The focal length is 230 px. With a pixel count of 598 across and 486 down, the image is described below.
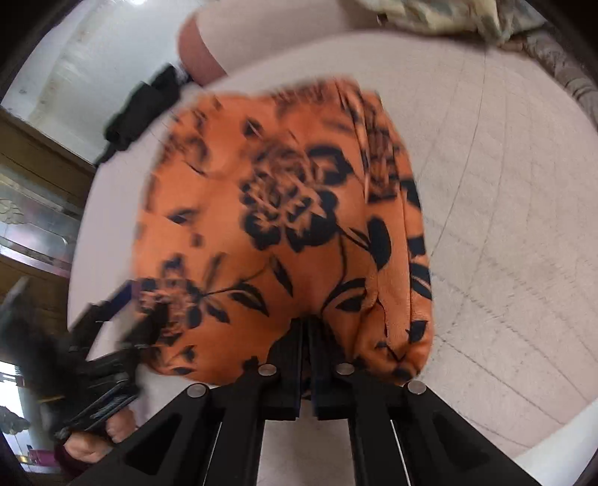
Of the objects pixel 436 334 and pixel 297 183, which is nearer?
pixel 436 334

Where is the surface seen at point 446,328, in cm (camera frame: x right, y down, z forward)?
(8.1, 3.7, 10.9)

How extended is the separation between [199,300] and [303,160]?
0.113 meters

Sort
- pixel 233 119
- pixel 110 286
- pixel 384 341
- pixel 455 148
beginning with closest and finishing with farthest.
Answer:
pixel 384 341
pixel 455 148
pixel 233 119
pixel 110 286

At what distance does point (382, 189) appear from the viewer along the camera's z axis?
0.121m

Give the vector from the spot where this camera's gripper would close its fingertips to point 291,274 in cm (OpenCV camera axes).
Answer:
(-0.8, -3.0, 0.1)

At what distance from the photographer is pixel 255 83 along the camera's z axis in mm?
227

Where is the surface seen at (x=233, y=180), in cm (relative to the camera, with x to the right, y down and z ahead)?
(-5.1, -6.0, 15.5)

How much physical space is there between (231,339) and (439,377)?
0.125 m

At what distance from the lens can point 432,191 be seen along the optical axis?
13.2 cm

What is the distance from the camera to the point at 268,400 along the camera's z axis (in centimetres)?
6.6

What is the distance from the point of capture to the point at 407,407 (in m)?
0.058

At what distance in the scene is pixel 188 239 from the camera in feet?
0.483

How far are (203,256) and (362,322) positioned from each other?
0.349 feet

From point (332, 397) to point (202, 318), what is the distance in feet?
0.331

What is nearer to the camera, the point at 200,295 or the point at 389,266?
the point at 389,266

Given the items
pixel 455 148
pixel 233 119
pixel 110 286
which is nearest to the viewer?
pixel 455 148

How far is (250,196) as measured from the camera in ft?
0.484

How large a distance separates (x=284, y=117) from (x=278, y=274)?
0.421 ft

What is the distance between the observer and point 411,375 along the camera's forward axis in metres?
0.092

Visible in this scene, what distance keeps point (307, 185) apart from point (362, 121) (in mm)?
64

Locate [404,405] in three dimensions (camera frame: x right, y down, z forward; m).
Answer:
(0.034, 0.047, 0.060)

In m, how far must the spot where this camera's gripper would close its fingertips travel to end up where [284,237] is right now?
0.054

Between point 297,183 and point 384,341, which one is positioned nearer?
point 384,341

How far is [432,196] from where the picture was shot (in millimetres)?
132

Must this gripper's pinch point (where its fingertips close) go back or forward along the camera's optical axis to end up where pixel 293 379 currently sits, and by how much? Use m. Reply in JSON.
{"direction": "back", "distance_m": 0.055}

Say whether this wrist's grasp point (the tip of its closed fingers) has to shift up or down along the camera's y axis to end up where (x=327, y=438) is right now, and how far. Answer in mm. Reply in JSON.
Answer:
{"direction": "down", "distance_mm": 66}
